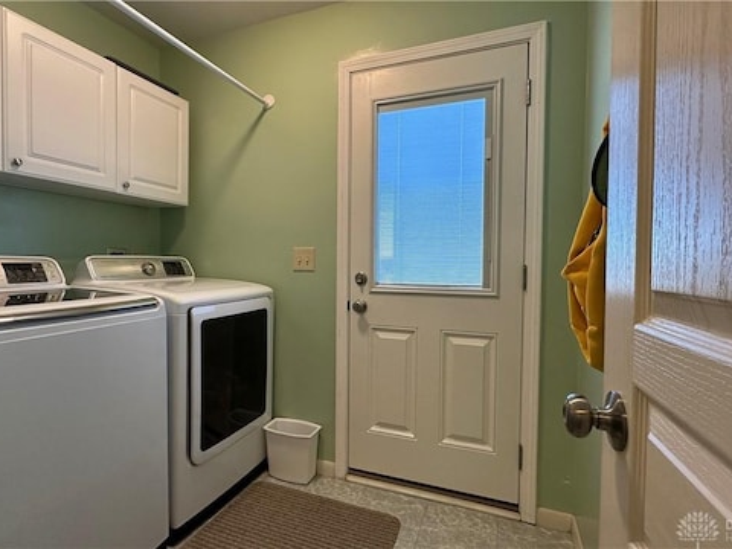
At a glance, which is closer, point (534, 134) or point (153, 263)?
point (534, 134)

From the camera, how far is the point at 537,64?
170 cm

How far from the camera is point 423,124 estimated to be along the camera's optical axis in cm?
190

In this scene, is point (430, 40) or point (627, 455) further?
point (430, 40)

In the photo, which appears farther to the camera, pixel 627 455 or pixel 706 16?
pixel 627 455

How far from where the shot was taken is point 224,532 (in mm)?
1618

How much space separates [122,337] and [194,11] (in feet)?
5.74

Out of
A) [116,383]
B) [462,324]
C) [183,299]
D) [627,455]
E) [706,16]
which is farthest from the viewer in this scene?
[462,324]

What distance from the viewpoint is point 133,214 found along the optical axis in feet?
7.56

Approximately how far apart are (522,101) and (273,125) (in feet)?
4.03

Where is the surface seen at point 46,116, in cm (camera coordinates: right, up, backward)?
(-126, 62, -152)

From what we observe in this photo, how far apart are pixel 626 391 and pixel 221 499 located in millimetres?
1824

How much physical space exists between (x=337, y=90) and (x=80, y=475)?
1.89m

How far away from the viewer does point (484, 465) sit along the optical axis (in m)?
1.84

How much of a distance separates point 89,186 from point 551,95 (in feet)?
6.59

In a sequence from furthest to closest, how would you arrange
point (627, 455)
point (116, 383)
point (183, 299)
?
point (183, 299) → point (116, 383) → point (627, 455)

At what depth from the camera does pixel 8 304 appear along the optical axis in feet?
3.83

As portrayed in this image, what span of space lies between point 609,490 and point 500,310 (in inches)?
46.4

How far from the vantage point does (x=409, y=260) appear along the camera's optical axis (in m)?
1.94

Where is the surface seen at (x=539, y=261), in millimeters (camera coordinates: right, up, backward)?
(718, 54, -1726)

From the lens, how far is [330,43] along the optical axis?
2034mm

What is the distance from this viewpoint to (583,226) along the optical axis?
94cm

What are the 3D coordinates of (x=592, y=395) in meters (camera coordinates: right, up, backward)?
(0.74, -0.40, -1.37)
